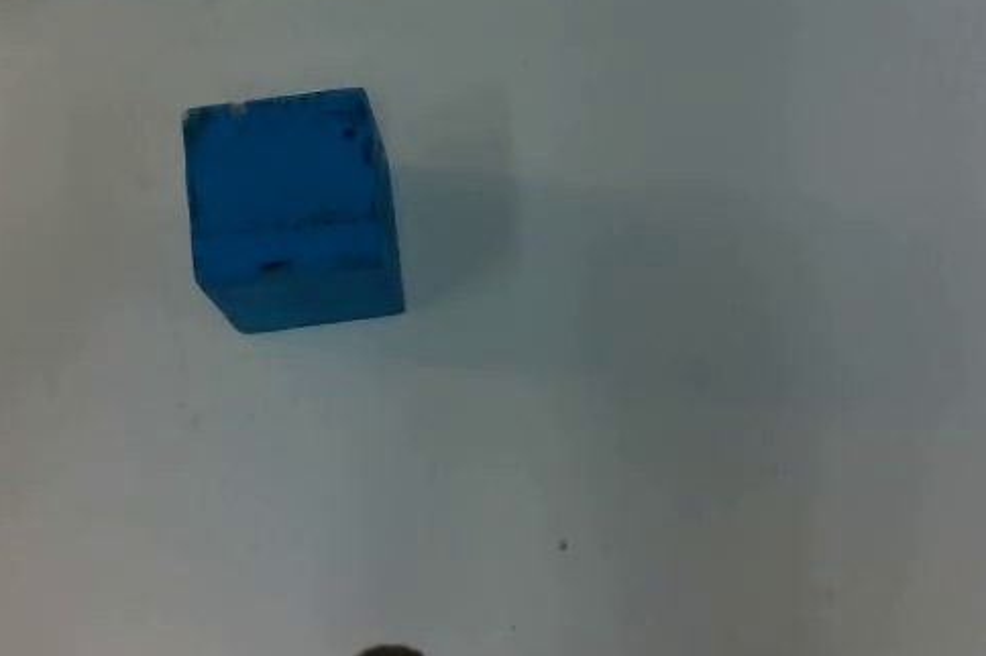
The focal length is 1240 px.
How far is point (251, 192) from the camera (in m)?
0.32
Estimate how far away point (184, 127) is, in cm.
32.7
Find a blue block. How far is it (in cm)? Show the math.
Pixel: (290, 182)
Endpoints: (276, 99), (304, 324)
Apparent size = √((304 − 276)² + (324 − 99)²) = 227 px
Actual size ≈ 6.3 cm
Distance = focal length × actual size ÷ apparent size = 1240 × 6.3 ÷ 227 = 34.4 cm
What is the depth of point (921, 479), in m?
0.35
